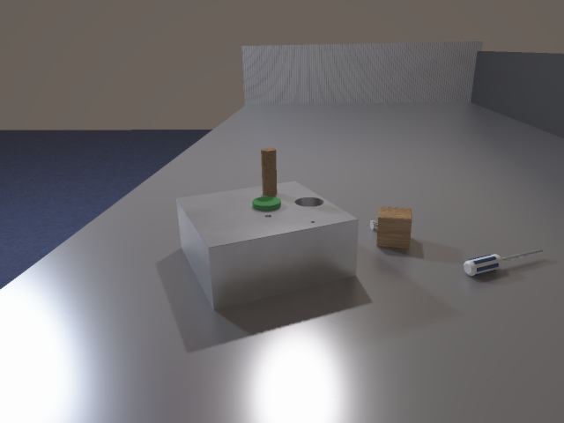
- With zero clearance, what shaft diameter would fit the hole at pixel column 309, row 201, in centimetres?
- 3.7 cm
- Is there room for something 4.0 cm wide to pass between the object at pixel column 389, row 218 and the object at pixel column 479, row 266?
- Yep
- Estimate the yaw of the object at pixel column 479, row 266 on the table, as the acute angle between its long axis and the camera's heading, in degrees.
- 69 degrees
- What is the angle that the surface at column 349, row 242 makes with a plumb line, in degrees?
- 0 degrees
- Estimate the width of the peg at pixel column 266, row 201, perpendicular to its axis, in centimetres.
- 3.6 cm
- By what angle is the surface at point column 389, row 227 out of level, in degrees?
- 90 degrees
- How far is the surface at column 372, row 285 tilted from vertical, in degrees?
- 90 degrees
